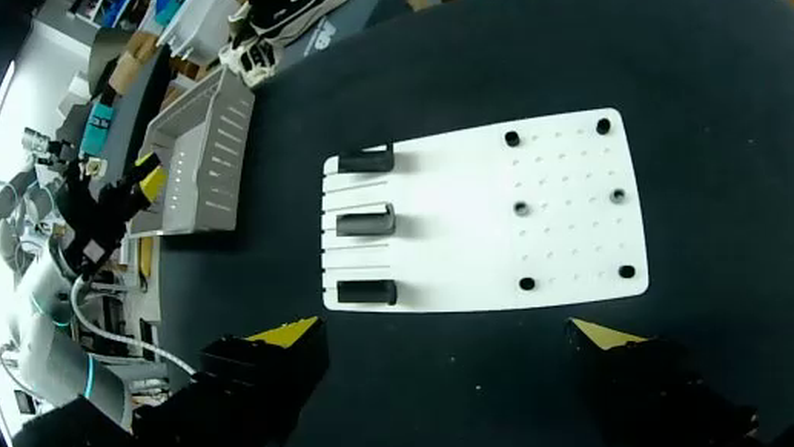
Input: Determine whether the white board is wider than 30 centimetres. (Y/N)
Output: N
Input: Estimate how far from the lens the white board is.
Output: ~27.0 centimetres
